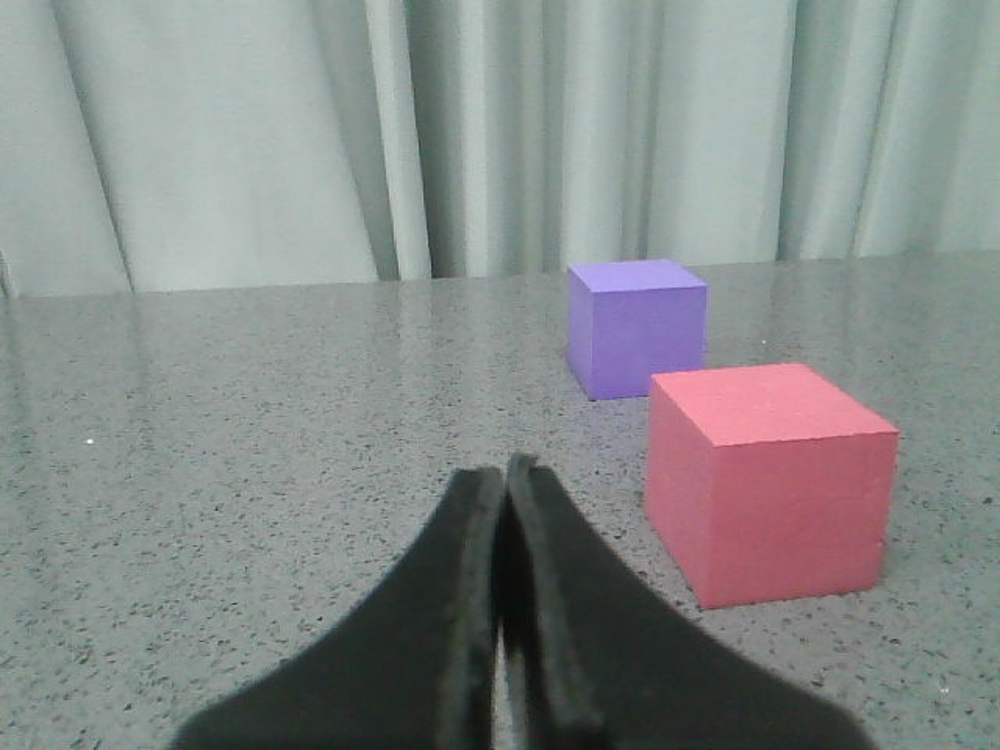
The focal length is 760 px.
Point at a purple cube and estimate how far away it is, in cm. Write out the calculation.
Pixel: (636, 311)
Edges: (569, 329), (705, 329)
Apparent span = 705 − 569 = 136 px
True span ≈ 7.4 cm
Distance from the camera = focal length × true span / apparent span = 760 × 7.4 / 136 = 41.4 cm
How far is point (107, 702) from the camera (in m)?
0.218
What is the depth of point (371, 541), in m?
0.288
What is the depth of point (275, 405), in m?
0.409
